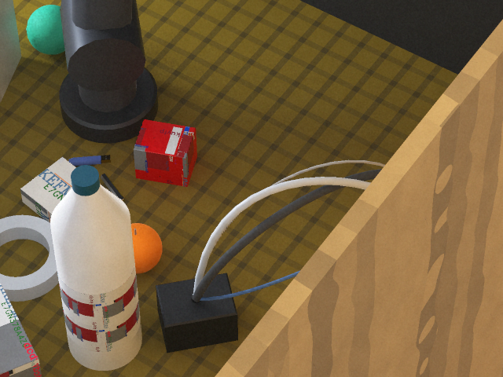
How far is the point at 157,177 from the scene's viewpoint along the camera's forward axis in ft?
7.88

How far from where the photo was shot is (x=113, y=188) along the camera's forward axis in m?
2.40

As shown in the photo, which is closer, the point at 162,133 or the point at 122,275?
the point at 122,275

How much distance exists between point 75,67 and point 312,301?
81.6cm

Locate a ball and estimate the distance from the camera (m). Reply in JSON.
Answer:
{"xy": [46, 30], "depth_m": 2.501}

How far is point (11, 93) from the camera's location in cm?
250.8

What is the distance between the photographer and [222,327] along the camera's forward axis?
2.23 m

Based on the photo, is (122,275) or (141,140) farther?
(141,140)

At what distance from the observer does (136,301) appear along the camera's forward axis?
2183 mm

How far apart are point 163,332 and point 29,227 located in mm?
225

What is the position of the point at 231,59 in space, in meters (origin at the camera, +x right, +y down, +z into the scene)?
(-0.027, -0.173, 2.543)

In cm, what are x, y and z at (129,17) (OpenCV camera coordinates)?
(-15.1, -21.1, 233.7)

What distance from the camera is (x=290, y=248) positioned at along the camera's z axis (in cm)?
234.4

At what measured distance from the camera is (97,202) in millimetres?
2033

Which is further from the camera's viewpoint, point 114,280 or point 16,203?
point 16,203

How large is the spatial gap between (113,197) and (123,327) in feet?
0.62

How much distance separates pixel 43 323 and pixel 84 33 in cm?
35.8

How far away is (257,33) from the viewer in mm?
2572
